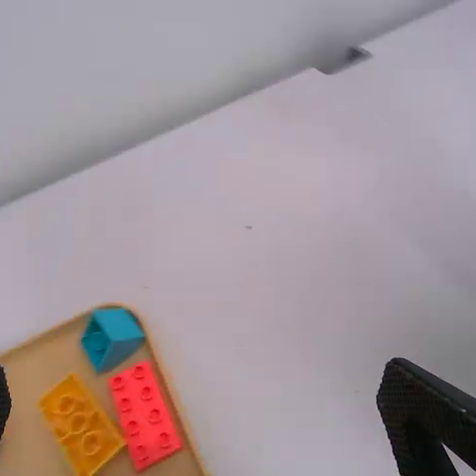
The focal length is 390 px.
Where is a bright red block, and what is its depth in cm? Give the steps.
Position in the image: (146, 413)
Edge pixels: (120, 424), (167, 404)
Apparent size = sqrt((167 - 120)^2 + (424 - 404)^2) = 51 px
Real size: about 3.3 cm
Depth = focal length * real size / apparent size = 390 * 3.3 / 51 = 25.2 cm
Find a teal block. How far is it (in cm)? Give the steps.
Position in the image: (113, 338)
Edge pixels: (85, 351), (135, 317)
Apparent size = sqrt((135 - 85)^2 + (351 - 317)^2) = 60 px
Real size: about 4.5 cm
Depth = focal length * real size / apparent size = 390 * 4.5 / 60 = 29.2 cm
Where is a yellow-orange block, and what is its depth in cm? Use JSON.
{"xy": [80, 425], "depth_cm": 24.6}
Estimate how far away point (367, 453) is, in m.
0.226
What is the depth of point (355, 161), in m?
0.371
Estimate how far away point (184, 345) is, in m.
0.290
